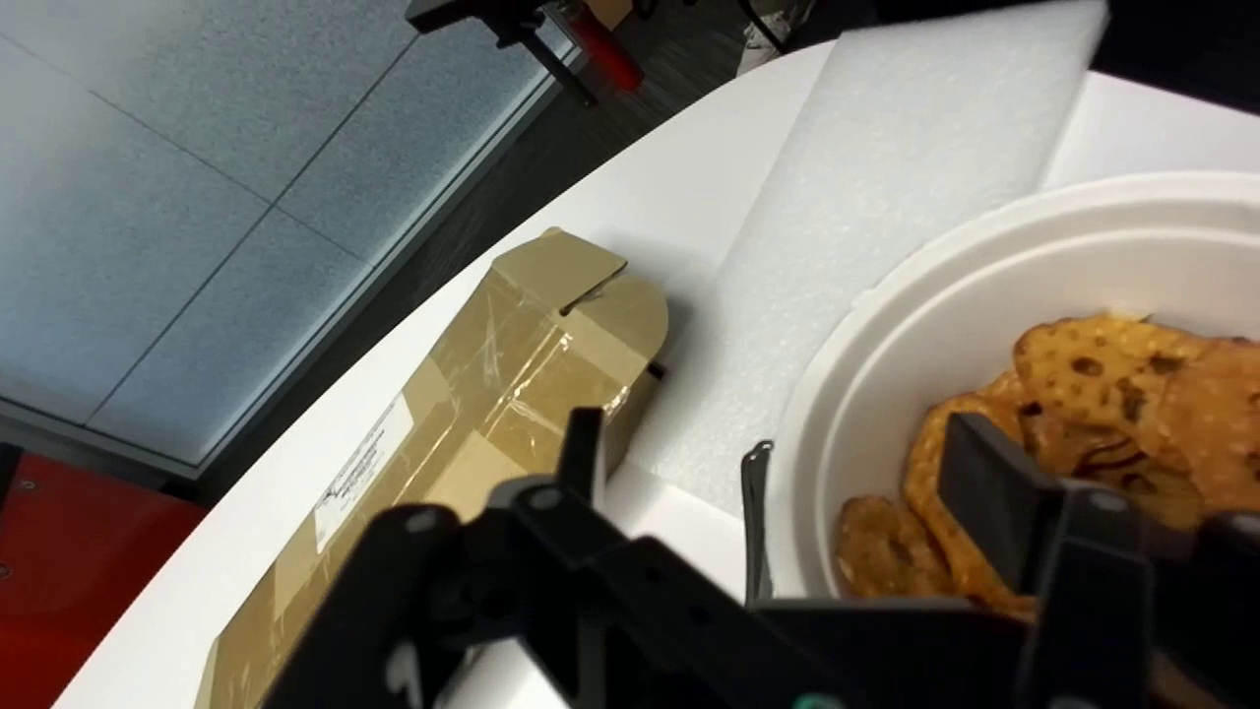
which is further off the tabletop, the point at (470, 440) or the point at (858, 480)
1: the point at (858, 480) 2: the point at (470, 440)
2
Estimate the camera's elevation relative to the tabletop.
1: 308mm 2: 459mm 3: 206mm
3
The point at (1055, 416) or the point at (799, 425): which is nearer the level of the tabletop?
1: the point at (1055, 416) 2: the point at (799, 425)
1
